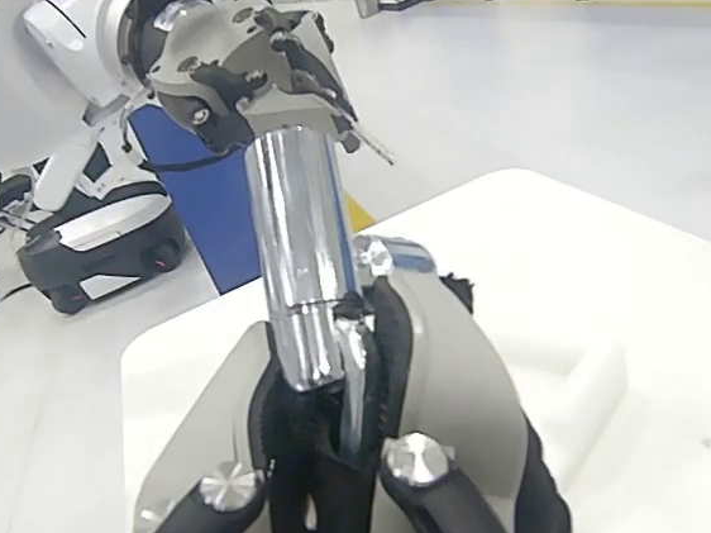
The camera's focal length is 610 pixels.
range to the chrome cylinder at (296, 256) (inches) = 4
